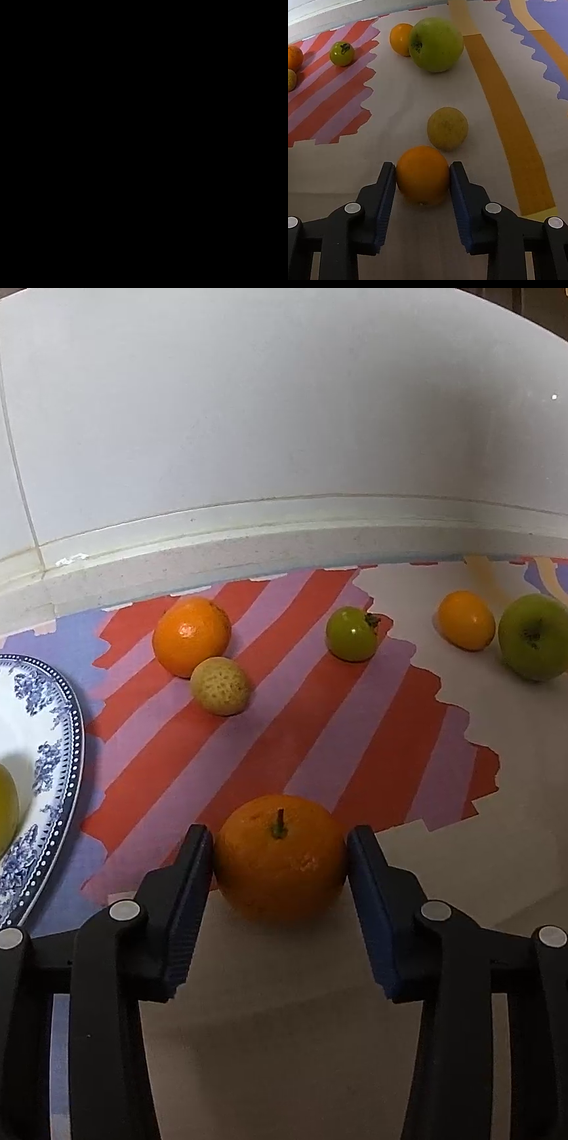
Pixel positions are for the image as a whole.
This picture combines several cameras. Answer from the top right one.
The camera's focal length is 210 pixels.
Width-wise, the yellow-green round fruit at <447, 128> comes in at 2.7 cm.
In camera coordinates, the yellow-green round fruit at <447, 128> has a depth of 13.0 cm.
